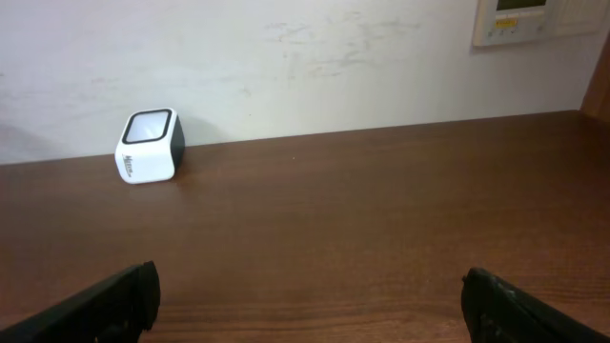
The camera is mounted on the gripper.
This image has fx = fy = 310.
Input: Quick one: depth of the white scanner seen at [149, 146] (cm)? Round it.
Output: Approximately 49 cm.
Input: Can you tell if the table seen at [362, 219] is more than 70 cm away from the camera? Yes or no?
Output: No
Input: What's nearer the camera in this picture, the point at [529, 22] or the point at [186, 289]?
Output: the point at [186, 289]
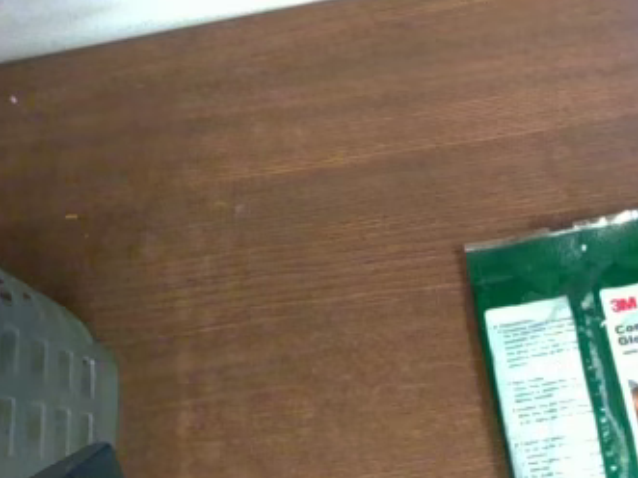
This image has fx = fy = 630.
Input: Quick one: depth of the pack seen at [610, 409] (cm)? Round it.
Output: Approximately 32 cm.
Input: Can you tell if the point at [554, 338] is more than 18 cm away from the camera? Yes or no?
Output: Yes
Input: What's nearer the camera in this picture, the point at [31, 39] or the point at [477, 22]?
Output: the point at [477, 22]
